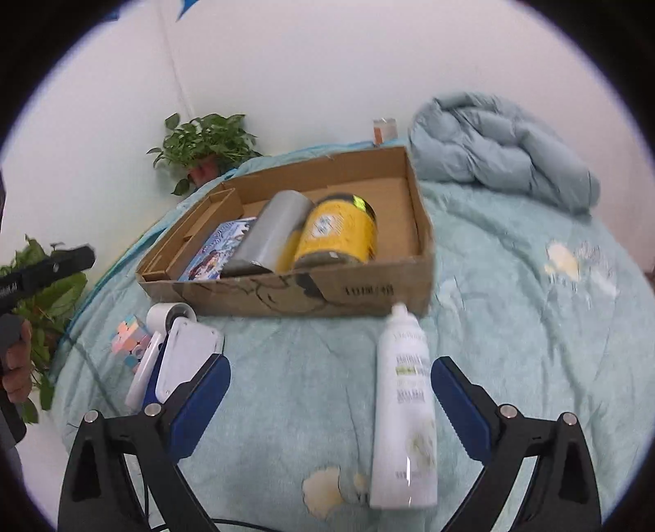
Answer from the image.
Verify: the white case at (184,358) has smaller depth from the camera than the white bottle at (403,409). No
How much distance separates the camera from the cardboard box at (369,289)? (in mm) Roughly 233 mm.
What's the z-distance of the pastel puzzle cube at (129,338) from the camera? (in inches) Somewhere near 10.0 in.
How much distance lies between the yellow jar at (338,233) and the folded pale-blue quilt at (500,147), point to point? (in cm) I'd say 42.1 cm.
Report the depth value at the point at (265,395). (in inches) That's 8.7 in.
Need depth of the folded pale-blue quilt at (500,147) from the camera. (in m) Maybe 0.364 m.
